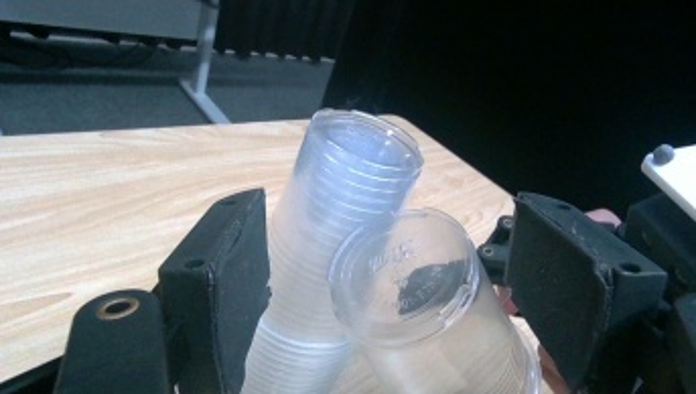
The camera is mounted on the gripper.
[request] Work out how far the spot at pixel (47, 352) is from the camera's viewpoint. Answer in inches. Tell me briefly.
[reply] The camera sees the spot at pixel (47, 352) at a depth of 9.8 in.
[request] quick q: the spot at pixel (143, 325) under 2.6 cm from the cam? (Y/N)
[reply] N
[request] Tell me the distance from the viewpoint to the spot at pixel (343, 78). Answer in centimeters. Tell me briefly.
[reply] Seen from the camera, the spot at pixel (343, 78) lies at a depth of 159.7 cm.
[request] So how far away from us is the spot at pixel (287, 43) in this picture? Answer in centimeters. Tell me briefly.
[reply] The spot at pixel (287, 43) is at a depth of 257.3 cm.
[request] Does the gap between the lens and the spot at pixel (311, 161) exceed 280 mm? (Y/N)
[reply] N
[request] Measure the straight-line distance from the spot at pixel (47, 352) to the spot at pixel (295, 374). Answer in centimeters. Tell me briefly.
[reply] Straight-line distance, the spot at pixel (47, 352) to the spot at pixel (295, 374): 15.1 cm.
